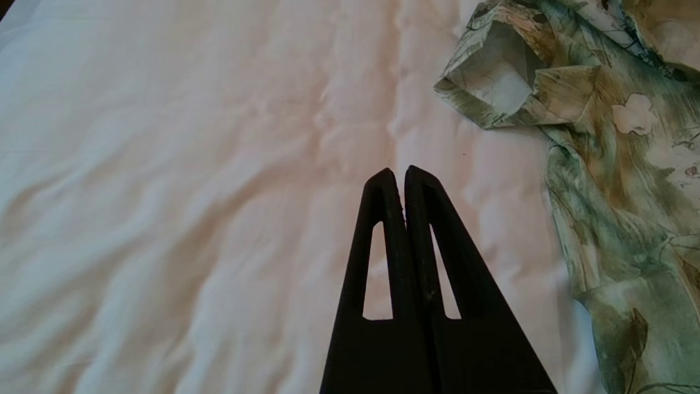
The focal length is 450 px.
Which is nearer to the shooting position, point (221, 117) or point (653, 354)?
point (653, 354)

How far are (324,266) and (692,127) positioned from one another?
1.122 ft

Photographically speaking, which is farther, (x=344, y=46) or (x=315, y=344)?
(x=344, y=46)

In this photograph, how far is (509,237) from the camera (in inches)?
12.90

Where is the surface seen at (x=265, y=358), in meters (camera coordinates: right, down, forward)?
(-0.055, 0.105, 0.290)

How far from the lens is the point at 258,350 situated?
292 millimetres

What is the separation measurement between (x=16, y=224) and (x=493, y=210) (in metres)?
0.354

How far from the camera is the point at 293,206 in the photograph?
34.3 cm

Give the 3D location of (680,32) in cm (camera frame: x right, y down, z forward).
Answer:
(31.2, -15.5, 41.3)

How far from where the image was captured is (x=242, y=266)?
1.047 feet

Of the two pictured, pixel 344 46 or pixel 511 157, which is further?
pixel 344 46

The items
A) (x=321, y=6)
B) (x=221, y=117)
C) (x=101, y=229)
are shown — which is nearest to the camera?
(x=101, y=229)

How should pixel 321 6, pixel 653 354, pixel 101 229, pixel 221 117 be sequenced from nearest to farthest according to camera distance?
1. pixel 653 354
2. pixel 101 229
3. pixel 221 117
4. pixel 321 6

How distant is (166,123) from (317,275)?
187mm

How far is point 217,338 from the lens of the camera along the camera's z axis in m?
0.295

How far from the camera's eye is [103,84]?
40.2 cm

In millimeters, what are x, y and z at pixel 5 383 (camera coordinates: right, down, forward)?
(-210, 114, 275)

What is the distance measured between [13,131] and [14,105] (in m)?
0.029

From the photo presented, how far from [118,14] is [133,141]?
0.538 feet

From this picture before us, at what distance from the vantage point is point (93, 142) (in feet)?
1.212

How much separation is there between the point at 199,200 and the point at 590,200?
0.290 metres

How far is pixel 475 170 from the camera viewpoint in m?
0.360

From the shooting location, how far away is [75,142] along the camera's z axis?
1.214 feet
